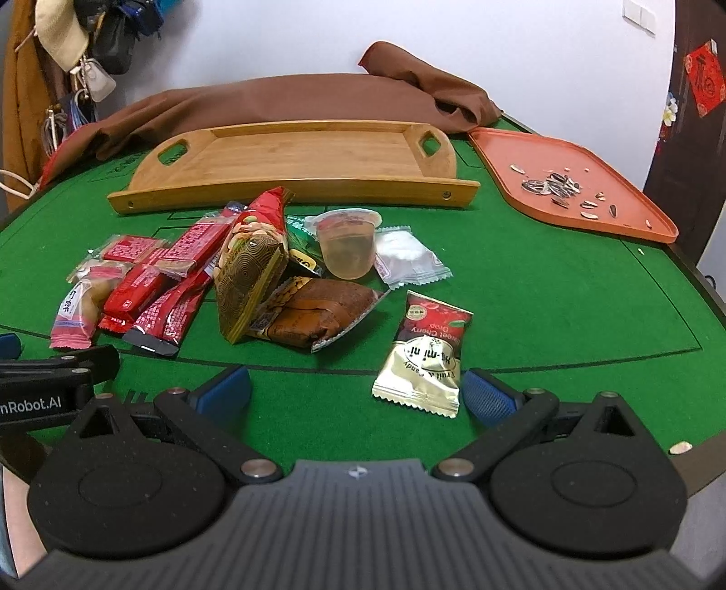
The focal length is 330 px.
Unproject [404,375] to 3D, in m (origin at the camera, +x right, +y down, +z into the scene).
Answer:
(0.022, 0.040, 0.155)

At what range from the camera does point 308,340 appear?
161 mm

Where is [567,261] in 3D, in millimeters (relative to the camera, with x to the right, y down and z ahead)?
(176, -23, 245)

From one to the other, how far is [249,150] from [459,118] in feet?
1.183

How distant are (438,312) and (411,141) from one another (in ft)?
1.082

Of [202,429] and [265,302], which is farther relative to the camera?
[265,302]

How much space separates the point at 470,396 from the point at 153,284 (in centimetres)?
19.7

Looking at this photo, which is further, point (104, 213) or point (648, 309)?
point (104, 213)

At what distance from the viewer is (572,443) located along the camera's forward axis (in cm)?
5.6

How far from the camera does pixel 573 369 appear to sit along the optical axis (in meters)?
0.162

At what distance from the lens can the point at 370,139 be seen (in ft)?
1.453

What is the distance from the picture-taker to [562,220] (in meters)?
0.285

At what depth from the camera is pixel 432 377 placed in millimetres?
153

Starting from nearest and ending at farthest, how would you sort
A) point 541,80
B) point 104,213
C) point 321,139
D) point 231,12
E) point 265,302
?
point 265,302, point 104,213, point 321,139, point 231,12, point 541,80

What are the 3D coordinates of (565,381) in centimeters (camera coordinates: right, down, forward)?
(11.4, 5.1, 15.7)

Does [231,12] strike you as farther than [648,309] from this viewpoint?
Yes

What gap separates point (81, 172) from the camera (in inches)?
17.95

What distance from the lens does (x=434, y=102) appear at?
1.775ft

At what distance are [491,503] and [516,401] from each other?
0.051 meters

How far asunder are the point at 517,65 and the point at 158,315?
1.152m

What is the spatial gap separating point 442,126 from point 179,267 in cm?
46.7

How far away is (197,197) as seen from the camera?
11.38 inches

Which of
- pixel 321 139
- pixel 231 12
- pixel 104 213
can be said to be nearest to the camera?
pixel 104 213
